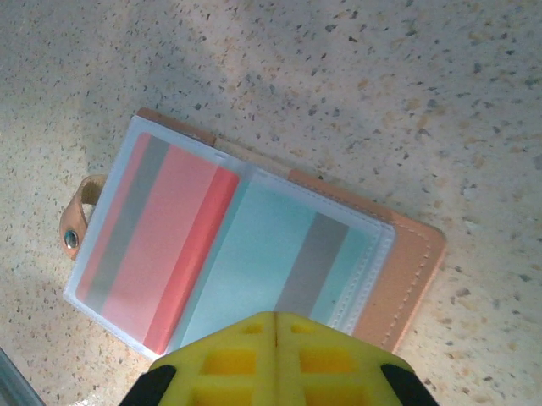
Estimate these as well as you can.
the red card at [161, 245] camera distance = 6 inches.
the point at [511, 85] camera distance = 4 inches.
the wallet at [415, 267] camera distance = 4 inches.
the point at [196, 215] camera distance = 5 inches.
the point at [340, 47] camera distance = 5 inches.
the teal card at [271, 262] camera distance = 5 inches.
